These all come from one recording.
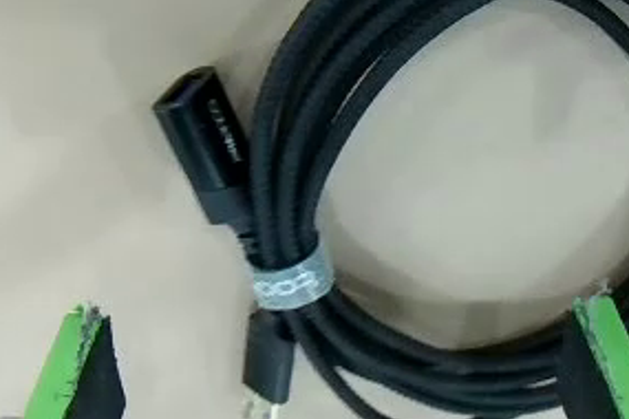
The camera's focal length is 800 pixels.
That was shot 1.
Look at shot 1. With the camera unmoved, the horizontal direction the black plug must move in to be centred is right.
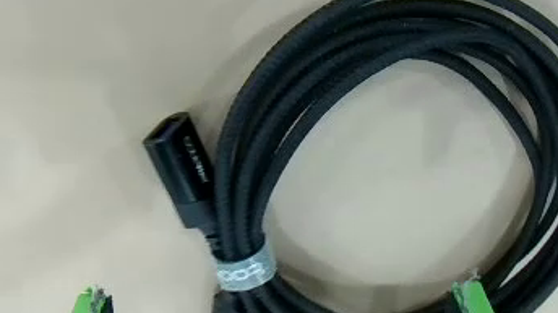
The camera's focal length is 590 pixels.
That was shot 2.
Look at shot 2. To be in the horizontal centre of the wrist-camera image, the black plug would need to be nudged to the right.
